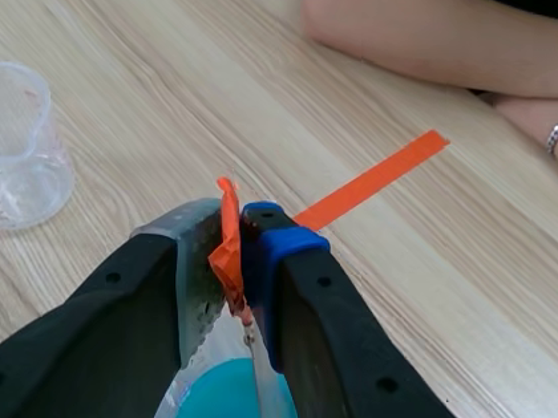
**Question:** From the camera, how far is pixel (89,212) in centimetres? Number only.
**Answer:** 38.5

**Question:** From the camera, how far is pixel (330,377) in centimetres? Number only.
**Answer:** 7.1

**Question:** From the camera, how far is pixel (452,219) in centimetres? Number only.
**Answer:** 39.0

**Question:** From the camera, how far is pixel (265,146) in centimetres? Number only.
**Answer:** 42.6

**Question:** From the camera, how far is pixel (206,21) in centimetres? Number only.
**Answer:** 51.6

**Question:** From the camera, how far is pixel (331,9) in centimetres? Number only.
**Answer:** 45.7

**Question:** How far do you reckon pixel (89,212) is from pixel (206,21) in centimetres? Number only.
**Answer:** 23.9

